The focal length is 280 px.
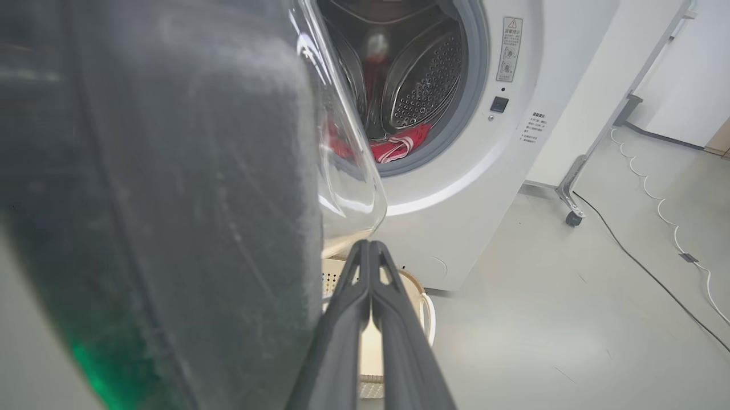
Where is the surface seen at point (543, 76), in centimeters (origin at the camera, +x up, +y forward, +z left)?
(19.6, 37.8, -24.6)

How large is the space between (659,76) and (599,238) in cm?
256.5

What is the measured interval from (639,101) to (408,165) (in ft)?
10.820

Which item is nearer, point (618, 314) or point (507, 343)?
point (507, 343)

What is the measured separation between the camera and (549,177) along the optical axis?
1154mm

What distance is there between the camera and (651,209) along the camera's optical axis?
4.463ft

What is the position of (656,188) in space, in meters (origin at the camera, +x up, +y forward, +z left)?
(0.180, 1.610, -1.752)

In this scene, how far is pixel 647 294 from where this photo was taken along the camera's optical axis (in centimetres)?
86.2

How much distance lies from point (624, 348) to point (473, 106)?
754mm

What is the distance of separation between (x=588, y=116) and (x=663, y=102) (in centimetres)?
243.6

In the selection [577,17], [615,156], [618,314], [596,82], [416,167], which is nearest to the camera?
[577,17]

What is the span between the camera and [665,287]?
0.907m

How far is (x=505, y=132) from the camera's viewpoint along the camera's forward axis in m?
0.439

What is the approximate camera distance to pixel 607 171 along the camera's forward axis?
5.422 ft

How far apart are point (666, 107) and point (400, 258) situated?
3.378m

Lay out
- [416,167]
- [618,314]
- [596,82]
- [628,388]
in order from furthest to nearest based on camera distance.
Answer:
[596,82] → [618,314] → [628,388] → [416,167]

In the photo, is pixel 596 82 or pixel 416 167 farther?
pixel 596 82

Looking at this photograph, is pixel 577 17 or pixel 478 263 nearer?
pixel 577 17

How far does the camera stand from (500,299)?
73.3 cm

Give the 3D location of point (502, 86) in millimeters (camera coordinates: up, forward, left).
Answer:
(193, 404, -200)

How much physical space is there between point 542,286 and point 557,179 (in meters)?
0.585

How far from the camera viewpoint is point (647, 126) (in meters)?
2.498

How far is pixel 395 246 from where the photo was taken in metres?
0.587
